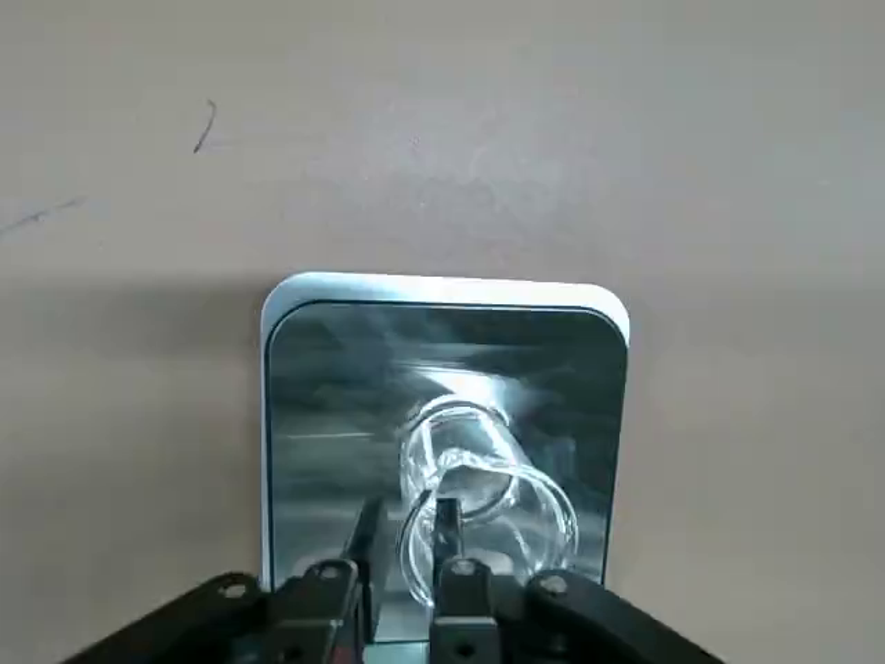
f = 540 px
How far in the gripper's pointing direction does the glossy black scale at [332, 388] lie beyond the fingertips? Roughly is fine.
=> Around 5 centimetres to go.
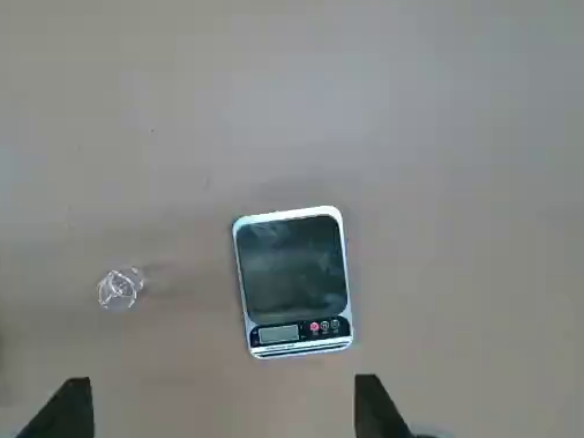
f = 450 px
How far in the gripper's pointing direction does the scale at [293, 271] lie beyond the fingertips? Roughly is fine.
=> Around 44 centimetres to go.
